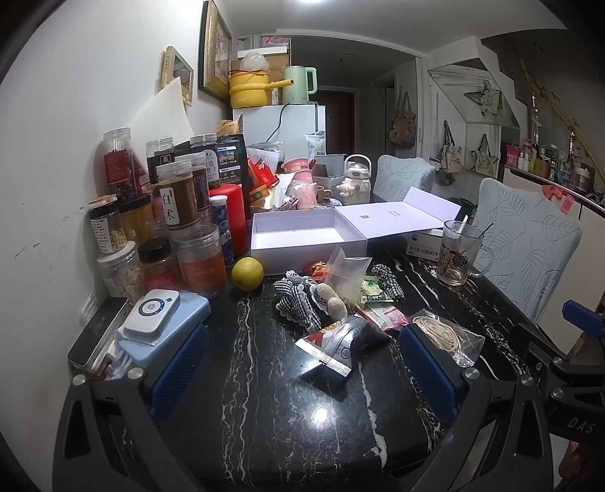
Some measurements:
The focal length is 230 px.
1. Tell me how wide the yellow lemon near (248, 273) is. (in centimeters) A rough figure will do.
I'd estimate 5 cm.
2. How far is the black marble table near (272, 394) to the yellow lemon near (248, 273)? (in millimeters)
Approximately 200 mm.
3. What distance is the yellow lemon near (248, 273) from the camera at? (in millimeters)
371 mm, roughly.
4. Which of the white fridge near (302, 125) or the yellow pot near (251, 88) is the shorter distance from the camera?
It's the yellow pot.
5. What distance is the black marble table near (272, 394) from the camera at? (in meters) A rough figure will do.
Roughly 0.22 m.
